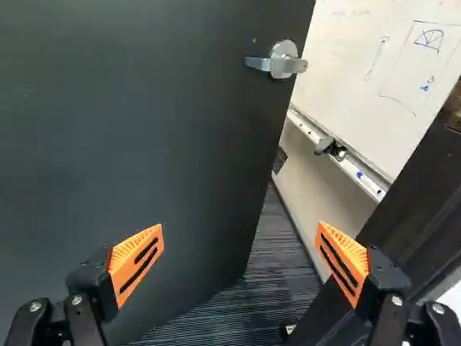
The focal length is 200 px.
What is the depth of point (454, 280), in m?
0.249
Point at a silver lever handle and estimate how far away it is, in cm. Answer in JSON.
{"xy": [283, 63], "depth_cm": 42.2}
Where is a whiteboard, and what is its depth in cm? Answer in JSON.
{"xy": [395, 35], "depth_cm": 62.8}
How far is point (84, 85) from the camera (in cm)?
29.5
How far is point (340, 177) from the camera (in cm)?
97.0
